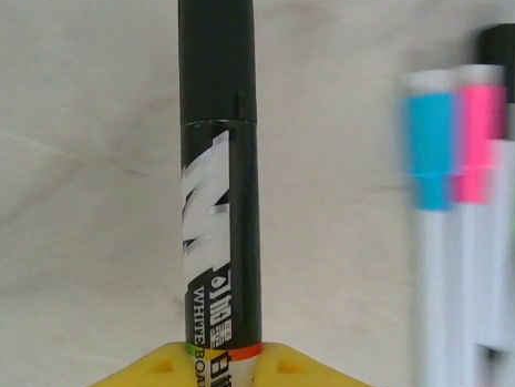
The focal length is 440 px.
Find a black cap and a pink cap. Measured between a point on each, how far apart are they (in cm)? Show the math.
Black cap: at (218, 77), depth ≈ 7.9 cm
Pink cap: at (481, 93), depth ≈ 12.5 cm
Offset in the image plane ≈ 7.7 cm
Depth offset = 12.5 - 7.9 = 4.6 cm
Straight-line distance = sqrt(offset in the image plane^2 + depth offset^2) = sqrt(7.7^2 + 4.6^2) = 9.0 cm
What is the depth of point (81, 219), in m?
0.11
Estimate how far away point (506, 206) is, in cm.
13.7
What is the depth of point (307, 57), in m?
0.12
